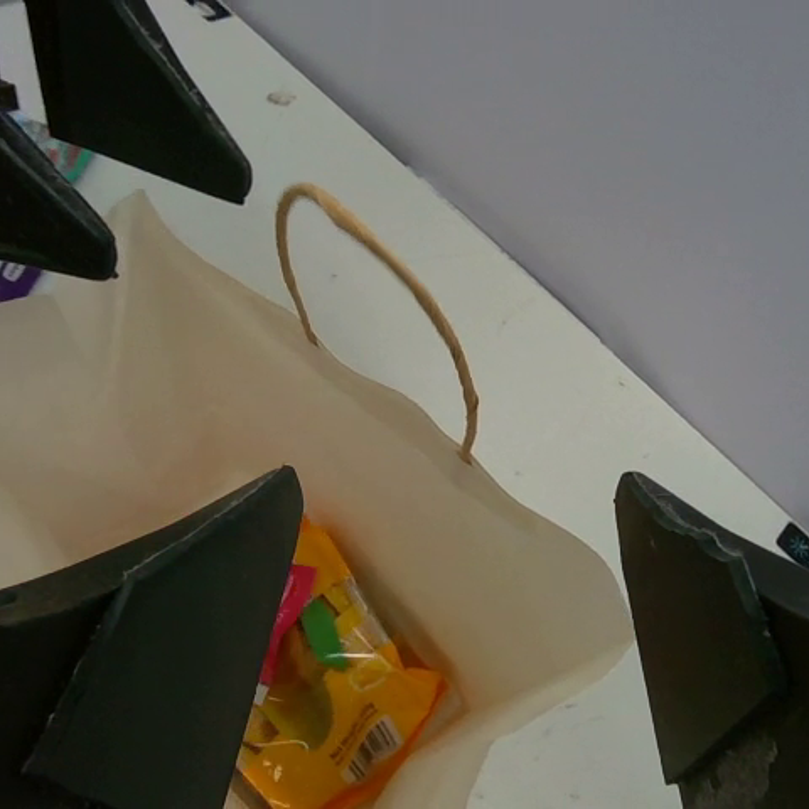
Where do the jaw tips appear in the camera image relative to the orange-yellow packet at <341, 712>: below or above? above
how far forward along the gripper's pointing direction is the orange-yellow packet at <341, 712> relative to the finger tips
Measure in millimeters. ~32 mm
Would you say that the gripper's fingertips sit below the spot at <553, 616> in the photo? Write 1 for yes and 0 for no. 0
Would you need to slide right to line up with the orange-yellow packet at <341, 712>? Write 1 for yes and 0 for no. 0
